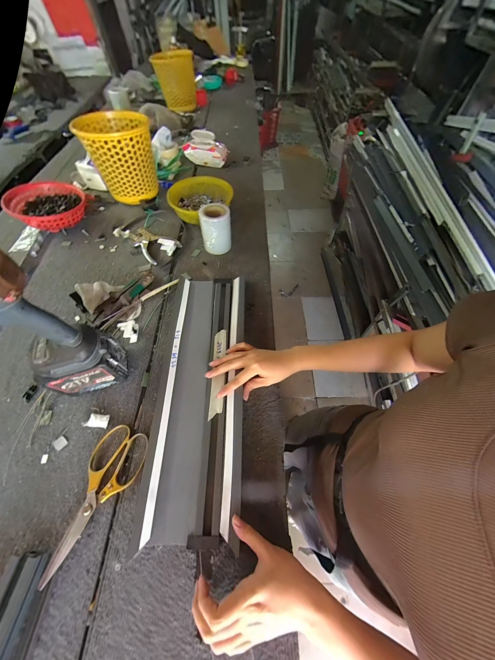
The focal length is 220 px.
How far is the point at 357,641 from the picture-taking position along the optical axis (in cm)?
24.7

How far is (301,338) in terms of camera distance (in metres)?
1.753

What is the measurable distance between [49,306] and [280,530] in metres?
0.673

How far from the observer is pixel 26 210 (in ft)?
2.178

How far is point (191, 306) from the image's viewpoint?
513mm

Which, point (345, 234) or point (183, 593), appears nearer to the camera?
point (183, 593)

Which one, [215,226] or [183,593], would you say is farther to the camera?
[215,226]

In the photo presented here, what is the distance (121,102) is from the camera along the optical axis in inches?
49.47

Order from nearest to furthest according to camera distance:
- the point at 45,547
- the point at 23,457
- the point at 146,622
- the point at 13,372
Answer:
the point at 146,622
the point at 45,547
the point at 23,457
the point at 13,372

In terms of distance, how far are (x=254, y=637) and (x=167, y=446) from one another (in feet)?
0.784

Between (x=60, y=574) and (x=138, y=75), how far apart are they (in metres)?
2.436

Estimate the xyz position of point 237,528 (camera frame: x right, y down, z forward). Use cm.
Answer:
(-1.3, 26.1, 29.6)

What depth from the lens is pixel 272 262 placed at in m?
2.286

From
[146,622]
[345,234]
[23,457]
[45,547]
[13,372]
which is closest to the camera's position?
[146,622]

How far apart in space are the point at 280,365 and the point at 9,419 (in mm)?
507

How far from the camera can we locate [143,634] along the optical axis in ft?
0.908

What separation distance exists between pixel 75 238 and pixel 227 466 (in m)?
0.781

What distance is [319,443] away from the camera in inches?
16.83

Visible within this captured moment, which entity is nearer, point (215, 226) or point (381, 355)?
point (381, 355)

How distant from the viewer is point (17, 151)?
1423 millimetres

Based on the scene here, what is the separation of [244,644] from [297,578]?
0.085 m

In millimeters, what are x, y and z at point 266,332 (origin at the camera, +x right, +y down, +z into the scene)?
(42, 5, 504)

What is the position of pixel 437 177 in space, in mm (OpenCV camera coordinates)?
(918, -737, 1085)
